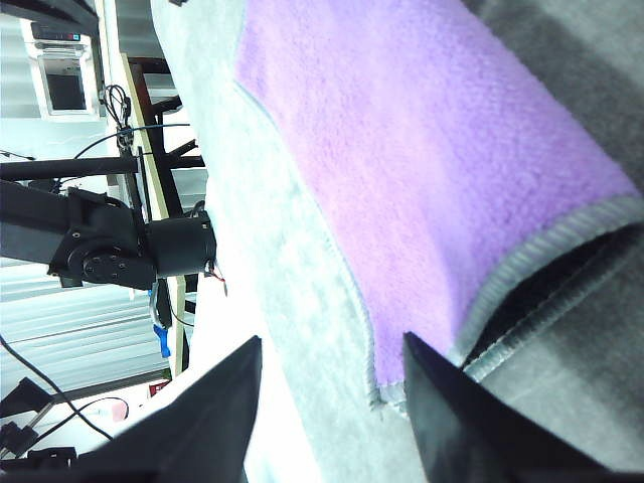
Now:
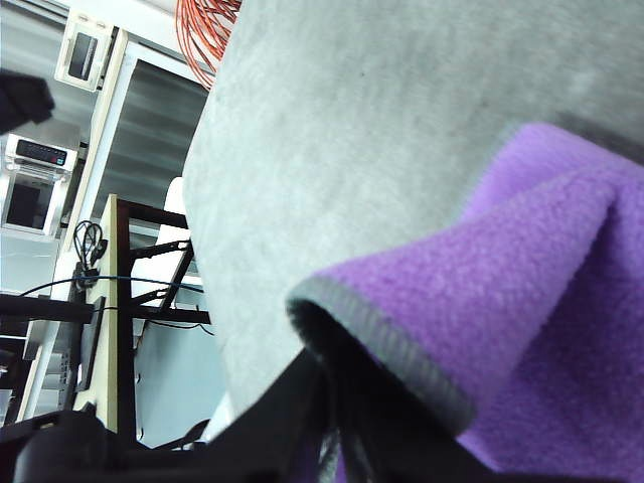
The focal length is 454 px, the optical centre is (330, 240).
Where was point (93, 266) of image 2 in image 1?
[126, 124]
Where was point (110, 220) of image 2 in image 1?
[126, 78]
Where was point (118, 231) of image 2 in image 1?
[136, 87]
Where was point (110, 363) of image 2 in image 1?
[158, 196]
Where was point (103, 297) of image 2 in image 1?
[139, 146]
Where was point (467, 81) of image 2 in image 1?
out of view
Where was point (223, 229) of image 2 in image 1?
[178, 42]
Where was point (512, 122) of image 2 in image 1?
out of view
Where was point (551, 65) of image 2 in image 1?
out of view
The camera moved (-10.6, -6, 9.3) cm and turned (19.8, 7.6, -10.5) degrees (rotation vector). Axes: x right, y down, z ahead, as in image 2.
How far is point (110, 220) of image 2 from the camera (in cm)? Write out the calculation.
In image 1: (126, 78)
Lens distortion: small
Without the rotation = (126, 78) rotated by (-19.8, -7.6, 10.5) degrees = (87, 197)
Shift in x = 87 - 110 = -23 px
Pixels from centre = 87 - 330 = -243 px
Depth = (focal length × move right - pixels from centre × move ahead) / shift = (454 × (-10.6) - (-243) × 9.3) / (-23) = (-4812.4 - (-2259.9)) / (-23) = -2552.5 / (-23) = 111.0 cm
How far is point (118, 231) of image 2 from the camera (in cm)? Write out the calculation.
In image 1: (136, 87)
Lens distortion: small
Without the rotation = (136, 87) rotated by (-19.8, -7.6, 10.5) degrees = (94, 207)
Shift in x = 94 - 118 = -24 px
Pixels from centre = 94 - 330 = -236 px
Depth = (focal length × move right - pixels from centre × move ahead) / shift = (454 × (-10.6) - (-236) × 9.3) / (-24) = (-4812.4 - (-2194.8)) / (-24) = -2617.6 / (-24) = 109.1 cm
